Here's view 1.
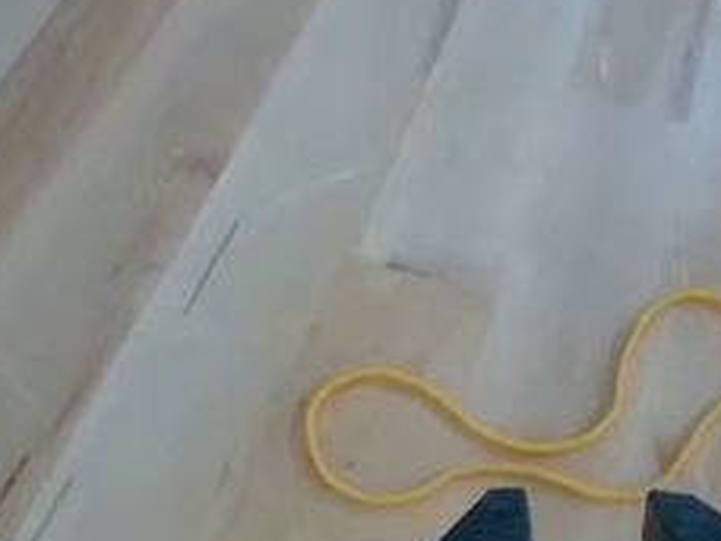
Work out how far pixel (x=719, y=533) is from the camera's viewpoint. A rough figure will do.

About 9 cm.

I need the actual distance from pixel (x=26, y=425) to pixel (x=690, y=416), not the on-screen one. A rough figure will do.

About 17 cm apart.

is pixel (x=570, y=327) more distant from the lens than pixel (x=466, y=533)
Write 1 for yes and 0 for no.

1

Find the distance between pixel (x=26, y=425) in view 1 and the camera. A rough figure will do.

Estimated at 26 cm.

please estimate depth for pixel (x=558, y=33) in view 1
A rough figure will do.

The depth is 36 cm.

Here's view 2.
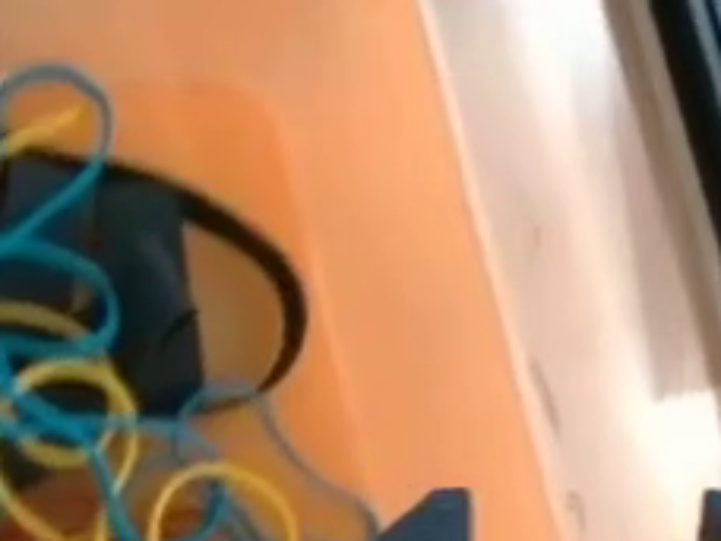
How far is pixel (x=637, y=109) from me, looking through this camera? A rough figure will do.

Looks like 36 cm.

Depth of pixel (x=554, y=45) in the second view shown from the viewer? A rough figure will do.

It's 36 cm away.

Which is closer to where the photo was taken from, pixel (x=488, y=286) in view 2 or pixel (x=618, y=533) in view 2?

Should be pixel (x=488, y=286) in view 2.

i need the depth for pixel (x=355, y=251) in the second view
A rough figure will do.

30 cm or so.

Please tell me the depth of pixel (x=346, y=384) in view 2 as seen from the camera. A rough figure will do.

28 cm.

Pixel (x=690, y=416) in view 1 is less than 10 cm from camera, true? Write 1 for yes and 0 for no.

0

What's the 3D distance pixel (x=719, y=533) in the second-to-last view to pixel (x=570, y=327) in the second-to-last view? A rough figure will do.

approx 20 cm

